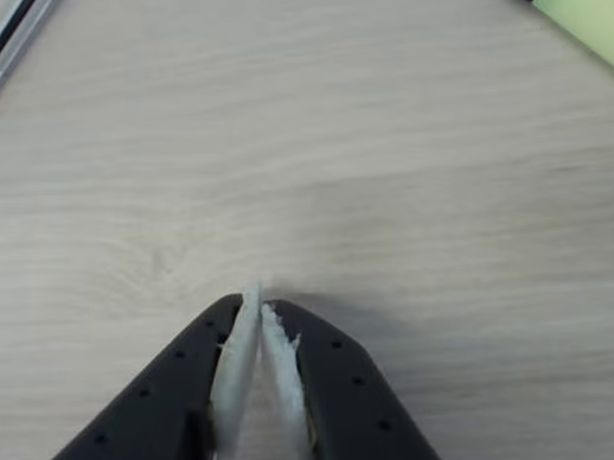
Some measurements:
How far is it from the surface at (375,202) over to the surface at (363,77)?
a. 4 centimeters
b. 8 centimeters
a.
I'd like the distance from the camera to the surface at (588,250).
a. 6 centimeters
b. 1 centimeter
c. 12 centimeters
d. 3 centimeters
c.
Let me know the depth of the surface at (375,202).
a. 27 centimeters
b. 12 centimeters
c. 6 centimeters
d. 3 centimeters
b.
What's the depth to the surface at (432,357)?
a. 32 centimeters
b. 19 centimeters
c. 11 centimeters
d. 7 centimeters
c.
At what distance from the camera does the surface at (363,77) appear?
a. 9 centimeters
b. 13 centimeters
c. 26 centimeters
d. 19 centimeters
b.
